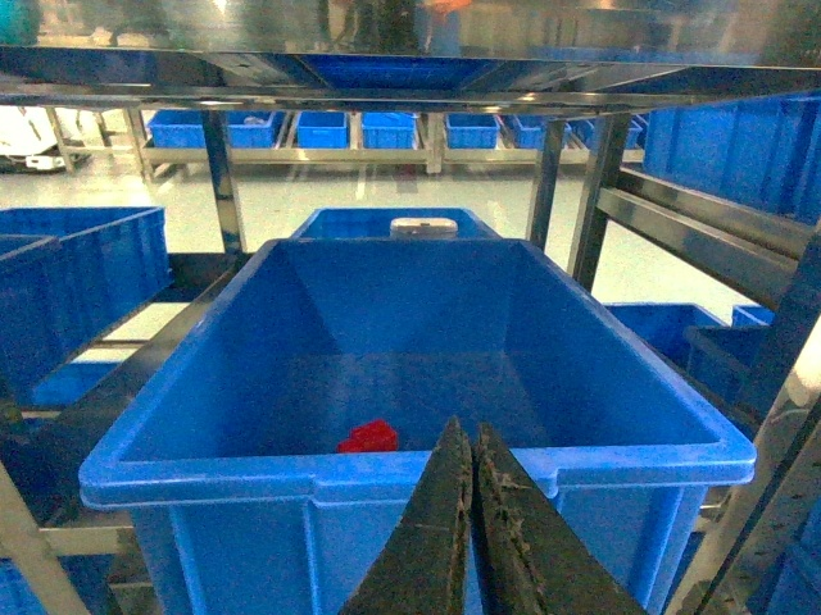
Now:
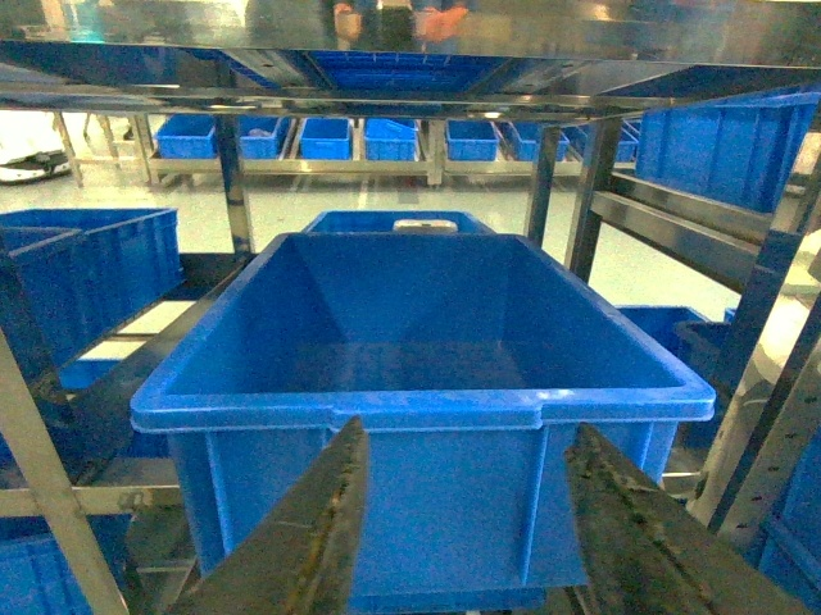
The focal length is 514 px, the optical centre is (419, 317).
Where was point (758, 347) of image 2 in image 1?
[793, 373]
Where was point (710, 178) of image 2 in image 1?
[725, 173]
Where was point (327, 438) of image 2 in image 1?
[310, 511]
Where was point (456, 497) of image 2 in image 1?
hidden
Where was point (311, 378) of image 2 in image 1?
[302, 396]
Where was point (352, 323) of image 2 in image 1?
[346, 333]
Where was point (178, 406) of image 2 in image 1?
[136, 477]
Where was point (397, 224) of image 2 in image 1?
[394, 224]
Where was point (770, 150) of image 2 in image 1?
[791, 148]
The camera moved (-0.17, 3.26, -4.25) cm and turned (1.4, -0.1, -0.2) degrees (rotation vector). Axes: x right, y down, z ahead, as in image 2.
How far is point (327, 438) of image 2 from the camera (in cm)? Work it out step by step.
Match in image 1: (310, 511)
Lens distortion: small
Without the rotation = (310, 511) rotated by (-1.4, 0.1, 0.2) degrees = (309, 525)
Shift in y = 525 - 438 = 87 px
Pixels from centre = 525 - 317 = 208 px
Depth = (focal length * move down - pixels from centre * move ahead) / shift = (514 * 3.26 - 208 * (-4.25)) / 87 = (1675.64 - (-884)) / 87 = 2559.64 / 87 = 29.4 cm
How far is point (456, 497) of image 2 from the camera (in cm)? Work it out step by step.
Match in image 1: hidden, so can't triangulate
Depth ≈ 32.5 cm
